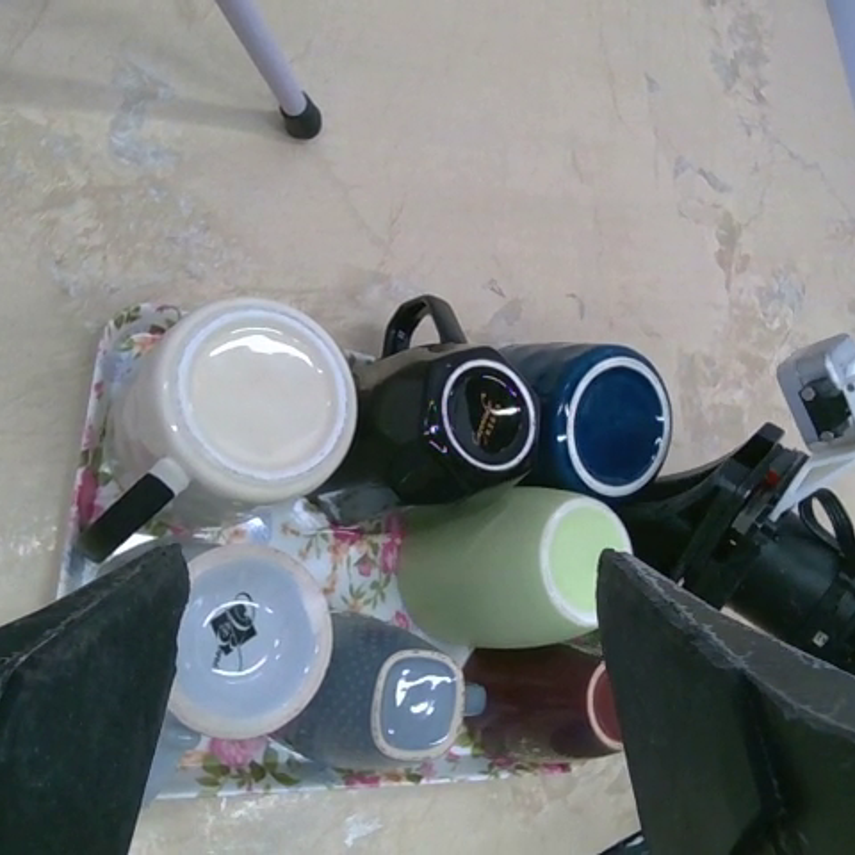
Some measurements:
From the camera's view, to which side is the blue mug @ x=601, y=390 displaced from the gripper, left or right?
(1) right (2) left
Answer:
1
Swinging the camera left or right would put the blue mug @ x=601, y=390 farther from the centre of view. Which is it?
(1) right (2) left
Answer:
2
